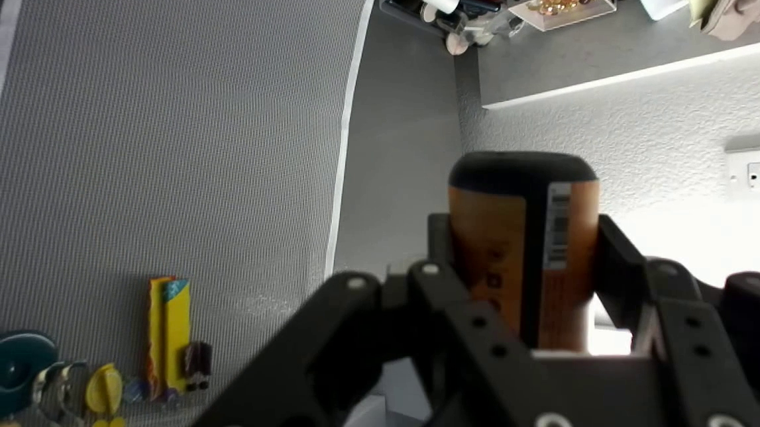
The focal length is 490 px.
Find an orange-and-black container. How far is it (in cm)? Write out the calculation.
Pixel: (522, 194)
Edge pixels: (454, 246), (593, 253)
Span in the image = sqrt((593 - 454)**2 + (253 - 246)**2) = 139 px
Actual span ~ 4.0 cm
Depth = focal length * actual span / span in the image = 490 * 4.0 / 139 = 14.1 cm
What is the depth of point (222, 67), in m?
0.465
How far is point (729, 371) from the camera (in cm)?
8.2
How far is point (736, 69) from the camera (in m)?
0.599
